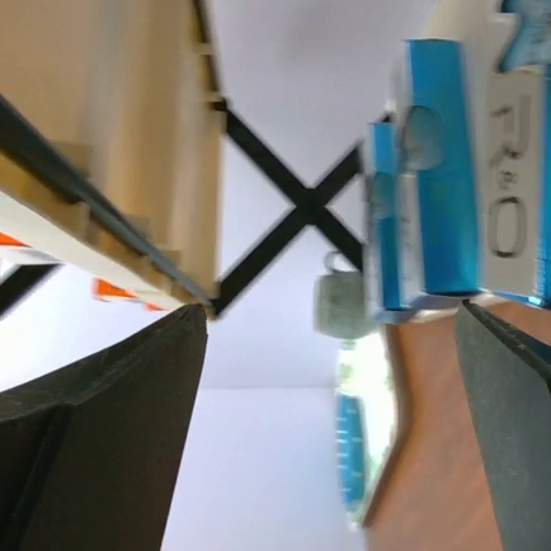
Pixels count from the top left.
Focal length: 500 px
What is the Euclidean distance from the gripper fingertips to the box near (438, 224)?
about 18.3 cm
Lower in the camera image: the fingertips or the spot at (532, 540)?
the spot at (532, 540)
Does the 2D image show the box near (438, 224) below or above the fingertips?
above
